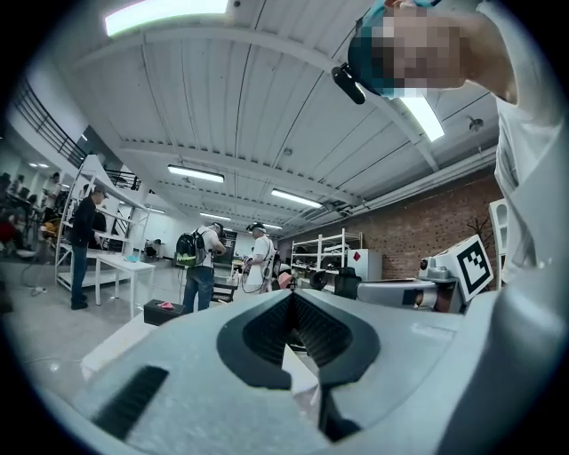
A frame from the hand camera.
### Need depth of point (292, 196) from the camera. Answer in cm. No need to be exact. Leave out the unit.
291

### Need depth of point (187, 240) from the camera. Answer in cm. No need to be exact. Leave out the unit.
149

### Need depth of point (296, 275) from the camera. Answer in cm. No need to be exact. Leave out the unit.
481

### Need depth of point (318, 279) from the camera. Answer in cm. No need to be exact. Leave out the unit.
142

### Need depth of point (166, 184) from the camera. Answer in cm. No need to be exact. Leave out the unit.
331

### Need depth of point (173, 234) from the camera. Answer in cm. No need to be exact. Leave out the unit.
436

